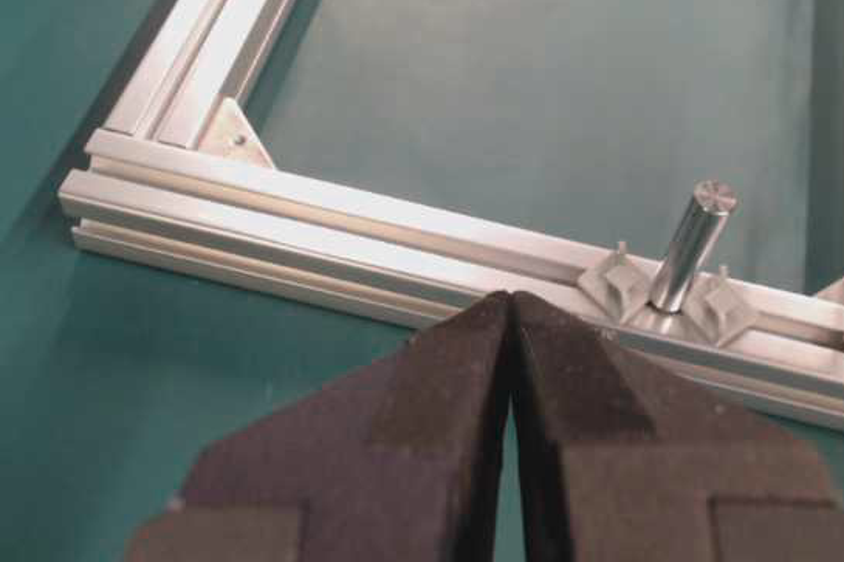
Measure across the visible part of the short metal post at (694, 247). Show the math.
True span ~ 1.1 cm
Opposite edges: (674, 237), (708, 254)
Apparent span = sqrt((708 - 674)**2 + (254 - 237)**2) = 38 px
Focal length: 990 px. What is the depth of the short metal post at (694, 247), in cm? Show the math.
Depth = focal length * true span / apparent span = 990 * 1.1 / 38 = 28.7 cm
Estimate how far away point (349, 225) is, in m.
0.330
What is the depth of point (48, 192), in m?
0.347
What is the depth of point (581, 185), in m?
0.378
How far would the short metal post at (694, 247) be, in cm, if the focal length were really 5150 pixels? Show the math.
Depth = focal length * true span / apparent span = 5150 * 1.1 / 38 = 149.1 cm
